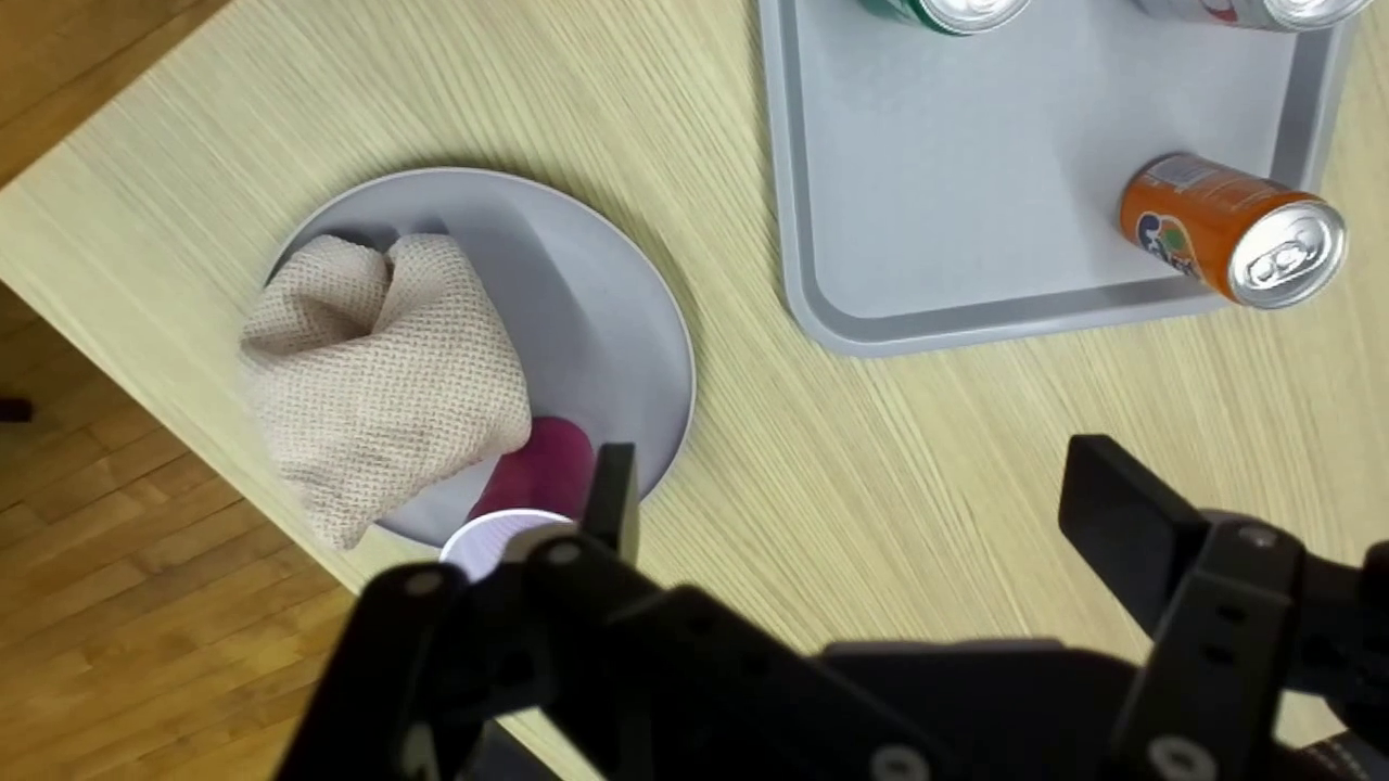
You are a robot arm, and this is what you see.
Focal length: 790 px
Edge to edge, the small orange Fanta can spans 6.0 centimetres.
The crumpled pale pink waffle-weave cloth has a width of 13.5 centimetres.
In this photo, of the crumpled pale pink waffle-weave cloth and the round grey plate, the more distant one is the round grey plate.
